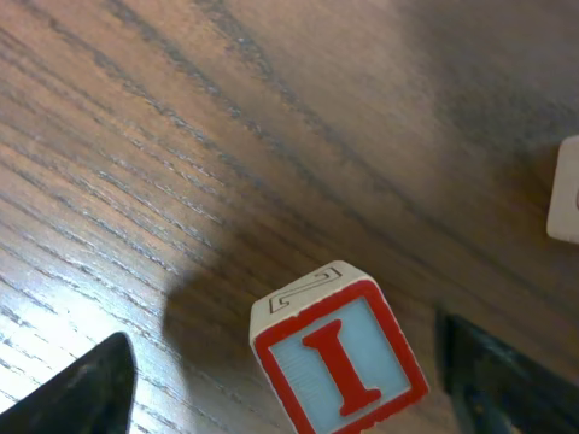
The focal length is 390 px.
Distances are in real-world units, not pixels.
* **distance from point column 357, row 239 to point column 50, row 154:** 8.9 centimetres.
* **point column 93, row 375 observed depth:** 7.4 centimetres.
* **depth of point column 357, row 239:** 11.2 centimetres.
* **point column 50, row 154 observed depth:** 10.5 centimetres.
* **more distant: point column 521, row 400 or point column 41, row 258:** Point column 41, row 258.
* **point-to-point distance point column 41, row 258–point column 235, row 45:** 8.0 centimetres.
